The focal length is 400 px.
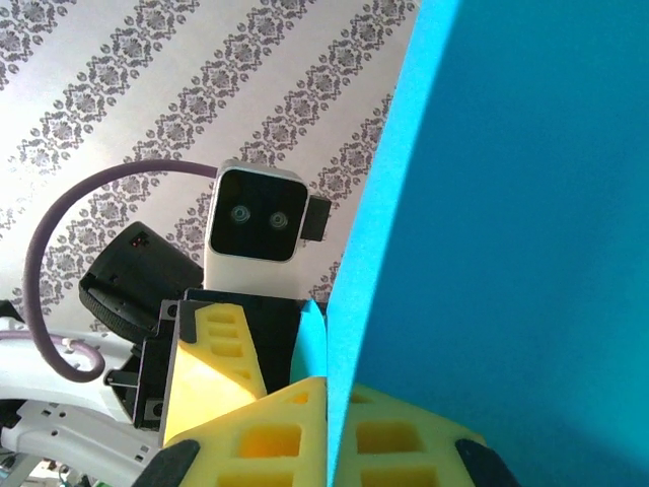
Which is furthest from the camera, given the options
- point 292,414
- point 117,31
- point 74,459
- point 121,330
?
point 117,31

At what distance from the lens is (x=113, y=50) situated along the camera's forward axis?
0.643 m

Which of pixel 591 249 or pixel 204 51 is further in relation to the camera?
pixel 204 51

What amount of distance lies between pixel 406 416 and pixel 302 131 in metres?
0.696

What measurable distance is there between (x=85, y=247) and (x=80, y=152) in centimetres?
15.8

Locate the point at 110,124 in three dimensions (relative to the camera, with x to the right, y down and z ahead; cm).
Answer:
(-35.8, -20.6, 66.0)

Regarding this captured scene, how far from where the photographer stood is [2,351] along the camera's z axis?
33.2cm

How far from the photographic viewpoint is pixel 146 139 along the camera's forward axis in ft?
2.213

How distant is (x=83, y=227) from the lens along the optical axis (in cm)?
66.7

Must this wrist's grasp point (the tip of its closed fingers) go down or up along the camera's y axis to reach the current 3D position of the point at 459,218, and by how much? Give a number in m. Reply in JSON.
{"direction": "up", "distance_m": 0.042}

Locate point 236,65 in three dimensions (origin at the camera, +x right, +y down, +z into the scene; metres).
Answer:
(-0.151, -0.314, 0.683)

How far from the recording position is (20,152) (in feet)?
2.106

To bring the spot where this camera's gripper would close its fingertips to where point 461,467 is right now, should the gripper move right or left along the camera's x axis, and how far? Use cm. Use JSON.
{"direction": "right", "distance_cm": 1.9}

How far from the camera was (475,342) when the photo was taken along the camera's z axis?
0.288ft

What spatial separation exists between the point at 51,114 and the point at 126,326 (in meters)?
0.563

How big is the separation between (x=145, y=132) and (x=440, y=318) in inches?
27.73

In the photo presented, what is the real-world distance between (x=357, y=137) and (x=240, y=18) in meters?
0.283

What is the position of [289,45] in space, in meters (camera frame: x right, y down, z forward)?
(-0.062, -0.355, 0.695)

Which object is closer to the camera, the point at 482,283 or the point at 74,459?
the point at 482,283

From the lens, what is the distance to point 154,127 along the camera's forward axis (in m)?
0.674

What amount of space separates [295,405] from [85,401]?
326 mm

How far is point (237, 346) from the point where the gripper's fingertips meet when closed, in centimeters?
5.5

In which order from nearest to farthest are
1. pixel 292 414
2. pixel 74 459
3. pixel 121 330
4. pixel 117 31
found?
pixel 292 414 → pixel 121 330 → pixel 74 459 → pixel 117 31

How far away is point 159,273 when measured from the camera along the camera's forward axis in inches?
9.77

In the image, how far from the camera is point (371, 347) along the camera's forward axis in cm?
8.3

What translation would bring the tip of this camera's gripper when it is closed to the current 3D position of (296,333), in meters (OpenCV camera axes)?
(-0.015, 0.007, 0.104)

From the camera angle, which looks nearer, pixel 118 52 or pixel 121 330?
pixel 121 330
